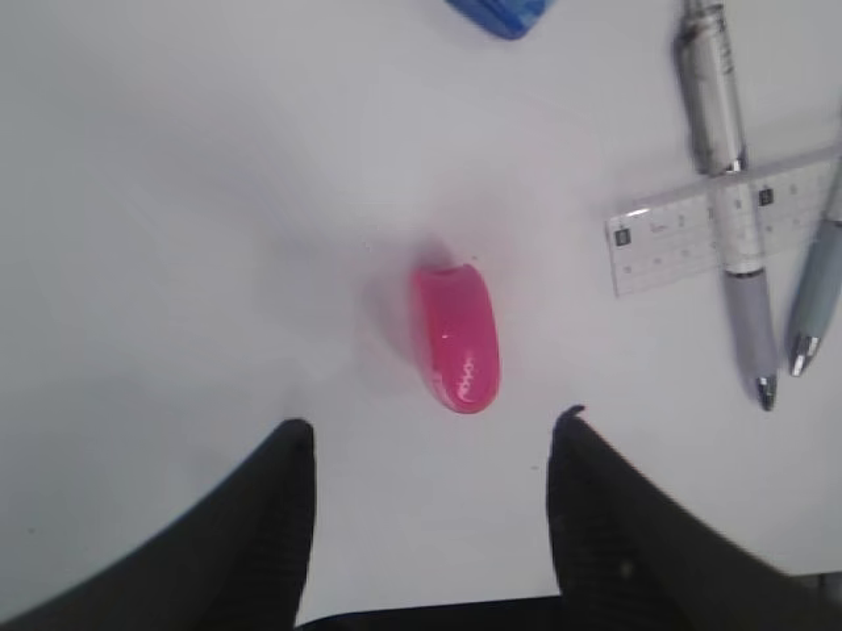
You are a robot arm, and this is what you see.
**Question:** How much space is there between your fingertips and the pink sharpener (millimetres)? A rough figure will do.
**Answer:** around 51 mm

